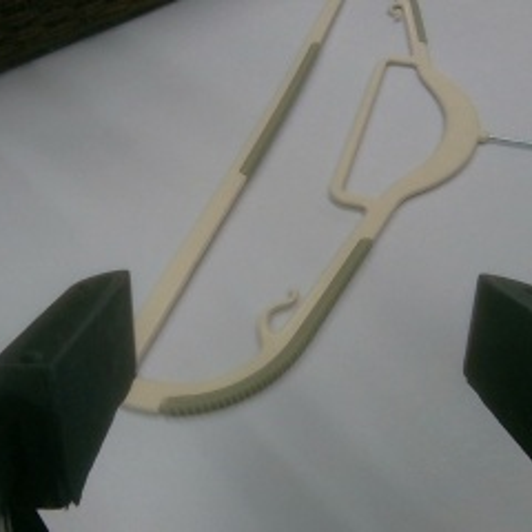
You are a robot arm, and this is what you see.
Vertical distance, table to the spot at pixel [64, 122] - 0.0 inches.
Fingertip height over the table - 3.3 inches.
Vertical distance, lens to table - 6.9 inches.
